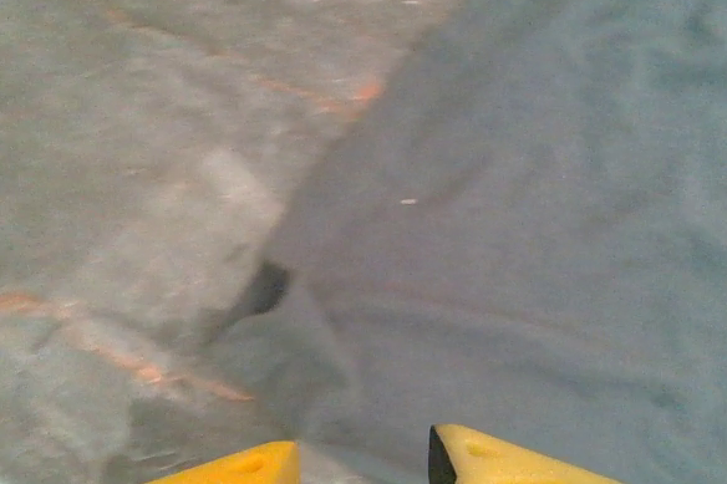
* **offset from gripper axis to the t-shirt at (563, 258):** 97 millimetres right and 26 millimetres down.
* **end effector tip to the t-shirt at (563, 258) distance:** 179 millimetres.
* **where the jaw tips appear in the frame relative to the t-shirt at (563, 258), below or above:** Below.
